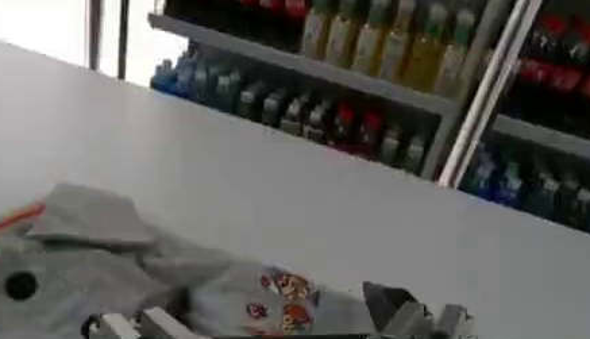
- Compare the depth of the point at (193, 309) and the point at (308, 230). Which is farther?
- The point at (308, 230).
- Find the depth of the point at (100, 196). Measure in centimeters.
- Around 32.1 cm.
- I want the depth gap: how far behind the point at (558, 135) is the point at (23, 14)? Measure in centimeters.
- Around 110.6 cm.
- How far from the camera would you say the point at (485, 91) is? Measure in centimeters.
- Around 104.4 cm.
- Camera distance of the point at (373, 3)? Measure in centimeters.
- Around 117.4 cm.
